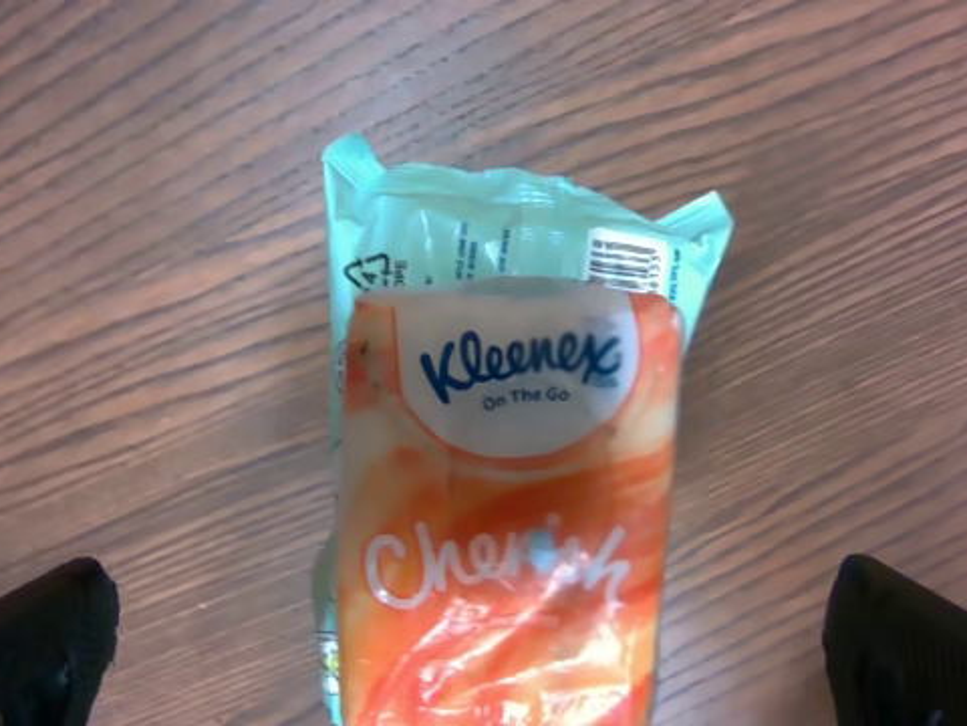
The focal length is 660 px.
Q: quick one: wrist camera frame, up or down for the fingers to point at the green packet
A: Up from the camera's view.
Q: remaining TCP advance to the barcode?
A: Something like 5.0 centimeters.
Q: How far to go forward till I'm level with the green packet?
A: I'd say 4.8 centimeters.
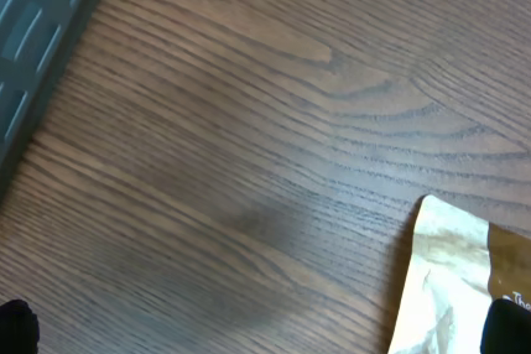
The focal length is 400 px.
Q: remaining TCP advance to the beige pouch?
A: Something like 11.2 centimeters.
